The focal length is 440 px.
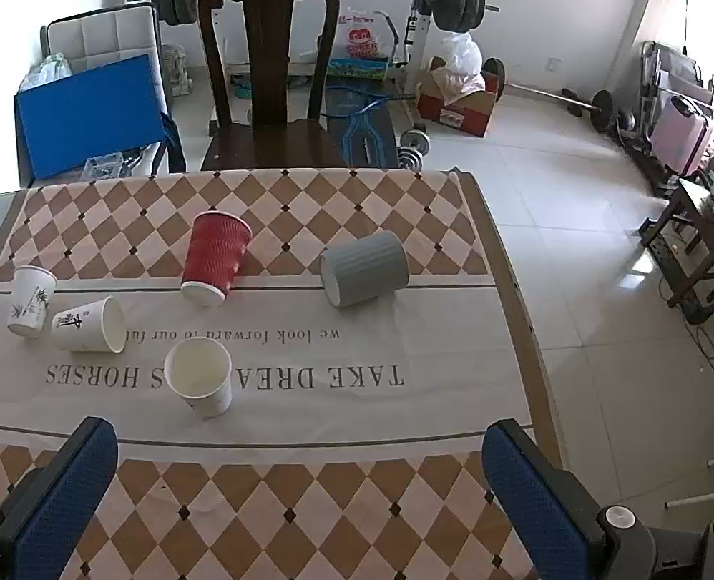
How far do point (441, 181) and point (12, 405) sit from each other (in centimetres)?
80.1

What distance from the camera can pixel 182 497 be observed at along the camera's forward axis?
1.432 ft

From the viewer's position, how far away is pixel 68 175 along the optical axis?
1.082m

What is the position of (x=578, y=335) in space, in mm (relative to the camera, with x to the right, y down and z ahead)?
(848, 165, 1525)

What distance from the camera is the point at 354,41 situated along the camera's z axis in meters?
1.838

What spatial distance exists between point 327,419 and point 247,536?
6.77 inches

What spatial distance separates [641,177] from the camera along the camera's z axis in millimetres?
2280

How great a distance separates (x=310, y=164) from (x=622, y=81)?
252.0 cm

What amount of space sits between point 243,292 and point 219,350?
6.28 inches

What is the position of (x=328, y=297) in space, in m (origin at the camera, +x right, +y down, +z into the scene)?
(-0.041, 0.011, 0.621)

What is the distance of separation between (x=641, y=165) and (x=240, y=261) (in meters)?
2.714

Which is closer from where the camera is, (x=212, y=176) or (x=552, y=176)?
(x=212, y=176)

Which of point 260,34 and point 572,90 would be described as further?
point 572,90

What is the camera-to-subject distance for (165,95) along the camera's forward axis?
1.399 meters

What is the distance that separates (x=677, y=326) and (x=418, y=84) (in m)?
1.766

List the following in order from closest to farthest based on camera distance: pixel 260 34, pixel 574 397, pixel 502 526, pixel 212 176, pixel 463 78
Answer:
1. pixel 502 526
2. pixel 212 176
3. pixel 260 34
4. pixel 574 397
5. pixel 463 78

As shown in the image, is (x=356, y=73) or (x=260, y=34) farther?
(x=356, y=73)

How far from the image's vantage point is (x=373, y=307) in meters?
0.622

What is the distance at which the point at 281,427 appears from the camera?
506mm

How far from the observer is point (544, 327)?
152.0cm

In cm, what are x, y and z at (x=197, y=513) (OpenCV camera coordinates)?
(-17.3, 25.4, 43.0)

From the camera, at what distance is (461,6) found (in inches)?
65.26

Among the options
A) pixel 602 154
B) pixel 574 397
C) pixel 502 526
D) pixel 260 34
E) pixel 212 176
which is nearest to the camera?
pixel 502 526
